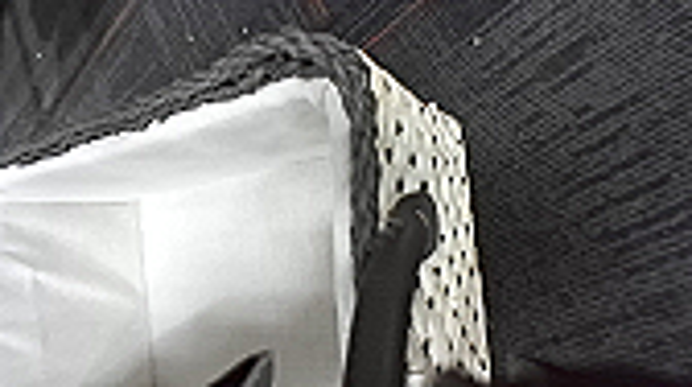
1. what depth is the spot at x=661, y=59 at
approximately 0.213 meters
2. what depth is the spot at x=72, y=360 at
approximately 0.359 meters
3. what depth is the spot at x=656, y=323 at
approximately 0.214 meters
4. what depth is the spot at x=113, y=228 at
approximately 0.406 meters
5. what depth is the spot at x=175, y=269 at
approximately 0.415 meters
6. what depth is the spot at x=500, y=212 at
approximately 0.259 meters
